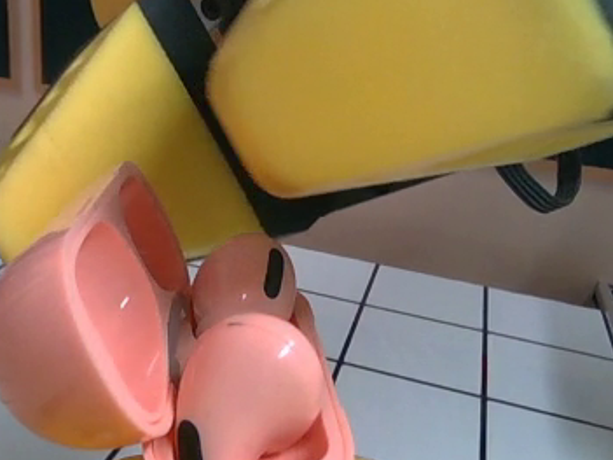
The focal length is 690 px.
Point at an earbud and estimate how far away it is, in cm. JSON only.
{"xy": [254, 376], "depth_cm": 6.6}
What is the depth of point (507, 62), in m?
0.065
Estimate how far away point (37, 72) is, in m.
0.807
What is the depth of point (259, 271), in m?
0.079
